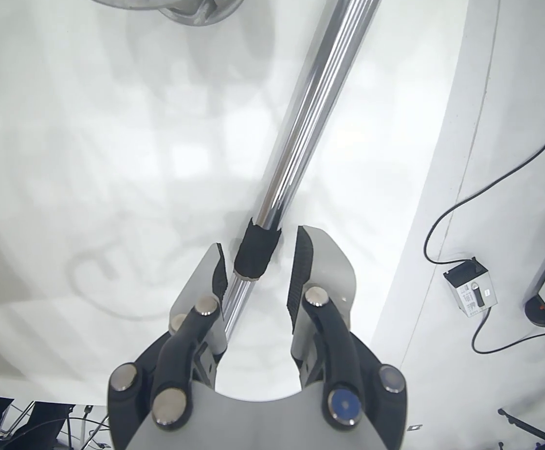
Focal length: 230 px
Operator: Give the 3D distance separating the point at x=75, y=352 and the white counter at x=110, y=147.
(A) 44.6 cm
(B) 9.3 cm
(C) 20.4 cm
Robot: C
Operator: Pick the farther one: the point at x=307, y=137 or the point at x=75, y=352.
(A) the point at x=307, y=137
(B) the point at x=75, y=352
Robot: B
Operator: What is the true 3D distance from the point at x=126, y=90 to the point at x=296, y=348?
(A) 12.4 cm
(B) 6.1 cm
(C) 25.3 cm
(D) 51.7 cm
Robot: A
